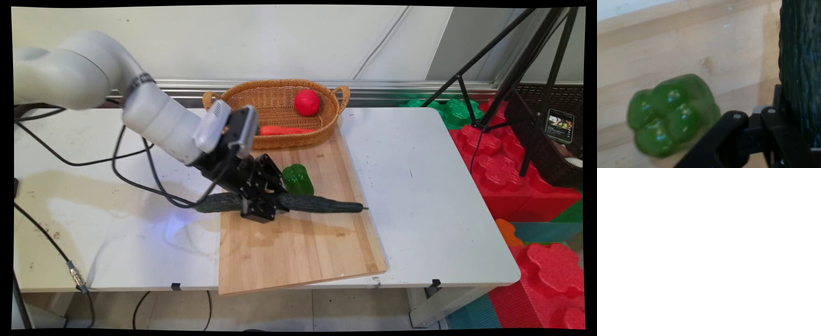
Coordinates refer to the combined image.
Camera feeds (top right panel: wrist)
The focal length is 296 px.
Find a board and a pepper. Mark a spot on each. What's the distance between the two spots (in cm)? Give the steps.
Board: at (692, 46), depth: about 35.7 cm
Pepper: at (671, 115), depth: about 24.4 cm
Difference in the image plane: about 5.8 cm
Depth difference = 35.7 - 24.4 = 11.3 cm
Distance = sqrt(difference in the image plane^2 + depth difference^2) = sqrt(5.8^2 + 11.3^2) = 12.7 cm
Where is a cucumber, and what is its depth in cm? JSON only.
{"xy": [807, 46], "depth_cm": 14.9}
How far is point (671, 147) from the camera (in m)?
0.24
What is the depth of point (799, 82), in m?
0.15
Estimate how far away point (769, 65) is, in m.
0.34
